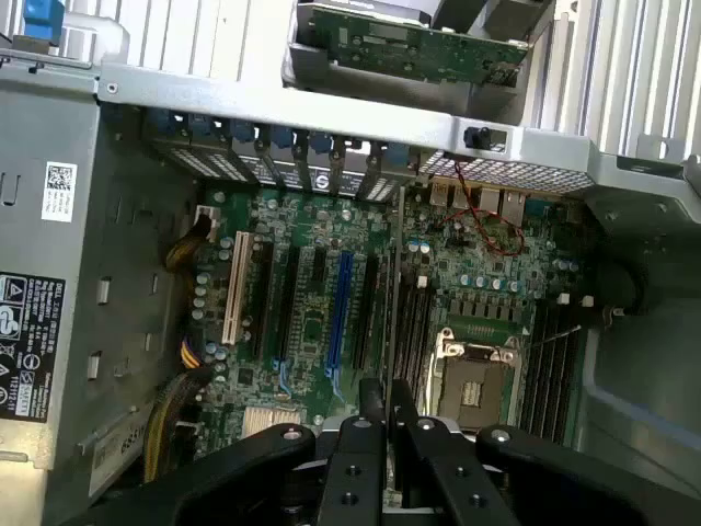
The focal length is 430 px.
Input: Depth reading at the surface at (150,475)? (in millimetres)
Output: 260
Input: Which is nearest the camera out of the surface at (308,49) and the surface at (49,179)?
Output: surface at (49,179)
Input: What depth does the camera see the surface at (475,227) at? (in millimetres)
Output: 351
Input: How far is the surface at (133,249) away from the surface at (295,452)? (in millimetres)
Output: 190
